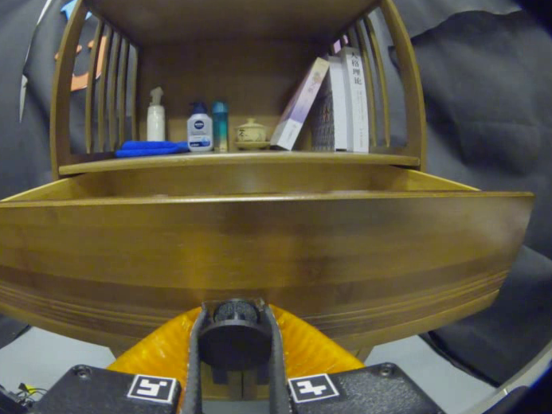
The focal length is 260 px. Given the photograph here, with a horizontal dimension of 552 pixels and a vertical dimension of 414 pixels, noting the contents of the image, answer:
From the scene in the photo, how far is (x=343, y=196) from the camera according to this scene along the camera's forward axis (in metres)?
0.129

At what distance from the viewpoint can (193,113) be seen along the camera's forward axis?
584mm

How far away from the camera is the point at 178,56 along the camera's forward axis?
1.802 ft

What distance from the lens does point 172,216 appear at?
0.121 m

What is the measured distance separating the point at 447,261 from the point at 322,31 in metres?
0.660

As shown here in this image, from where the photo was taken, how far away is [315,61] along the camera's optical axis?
465 millimetres

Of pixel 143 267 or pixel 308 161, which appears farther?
pixel 308 161

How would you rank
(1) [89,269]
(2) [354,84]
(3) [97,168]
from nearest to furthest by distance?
(1) [89,269] < (3) [97,168] < (2) [354,84]

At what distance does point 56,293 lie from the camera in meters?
0.125

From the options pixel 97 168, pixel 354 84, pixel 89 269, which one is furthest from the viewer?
pixel 354 84

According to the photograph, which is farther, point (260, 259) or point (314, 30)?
point (314, 30)

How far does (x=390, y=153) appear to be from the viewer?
1.408 feet

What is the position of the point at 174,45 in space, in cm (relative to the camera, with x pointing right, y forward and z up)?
(-26.1, 53.4, 52.2)

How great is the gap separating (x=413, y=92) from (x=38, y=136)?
1.417m

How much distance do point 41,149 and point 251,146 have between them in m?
1.069

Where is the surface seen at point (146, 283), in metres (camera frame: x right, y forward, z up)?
(-0.074, 0.130, -0.052)

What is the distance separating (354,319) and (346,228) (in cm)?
8.1

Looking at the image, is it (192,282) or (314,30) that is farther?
(314,30)

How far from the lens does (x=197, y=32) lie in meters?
0.479

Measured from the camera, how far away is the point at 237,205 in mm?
124

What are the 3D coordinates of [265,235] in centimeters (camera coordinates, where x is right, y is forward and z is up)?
(-0.5, 13.1, -1.7)

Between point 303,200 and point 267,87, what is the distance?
0.610 meters

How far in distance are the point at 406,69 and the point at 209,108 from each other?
1.618ft
